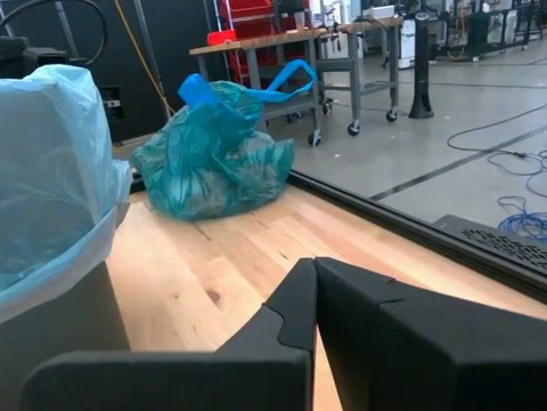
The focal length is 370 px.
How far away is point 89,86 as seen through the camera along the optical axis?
23.9cm

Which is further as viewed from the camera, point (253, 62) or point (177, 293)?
point (253, 62)

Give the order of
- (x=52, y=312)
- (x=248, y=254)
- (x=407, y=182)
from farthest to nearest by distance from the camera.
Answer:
(x=407, y=182) → (x=248, y=254) → (x=52, y=312)

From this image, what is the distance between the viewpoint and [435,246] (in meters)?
0.399

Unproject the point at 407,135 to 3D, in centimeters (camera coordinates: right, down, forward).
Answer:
(121.0, -63.3, 331.0)

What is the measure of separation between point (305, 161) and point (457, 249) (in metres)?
2.761

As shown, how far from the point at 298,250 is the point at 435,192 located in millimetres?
2042

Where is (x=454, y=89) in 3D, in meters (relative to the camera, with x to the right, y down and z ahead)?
(2.201, -1.409, 4.445)

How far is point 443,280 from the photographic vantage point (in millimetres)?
353

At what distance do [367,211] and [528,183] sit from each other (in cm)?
217.1

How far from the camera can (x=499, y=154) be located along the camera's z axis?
102.68 inches

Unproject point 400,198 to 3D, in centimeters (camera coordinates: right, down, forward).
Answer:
(77.7, -4.5, 224.1)

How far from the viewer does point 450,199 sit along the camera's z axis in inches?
83.56

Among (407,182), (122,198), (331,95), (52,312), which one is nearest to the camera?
(52,312)

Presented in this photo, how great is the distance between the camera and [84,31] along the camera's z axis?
12.699 feet

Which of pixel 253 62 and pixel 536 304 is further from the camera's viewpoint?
pixel 253 62

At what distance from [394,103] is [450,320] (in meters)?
4.202

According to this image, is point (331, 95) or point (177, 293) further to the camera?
point (331, 95)

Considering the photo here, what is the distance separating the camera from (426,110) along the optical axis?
3.801 meters

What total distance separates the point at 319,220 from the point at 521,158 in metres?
2.601

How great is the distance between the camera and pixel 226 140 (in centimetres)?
58.7

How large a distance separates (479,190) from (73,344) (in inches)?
92.95

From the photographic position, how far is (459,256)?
377mm
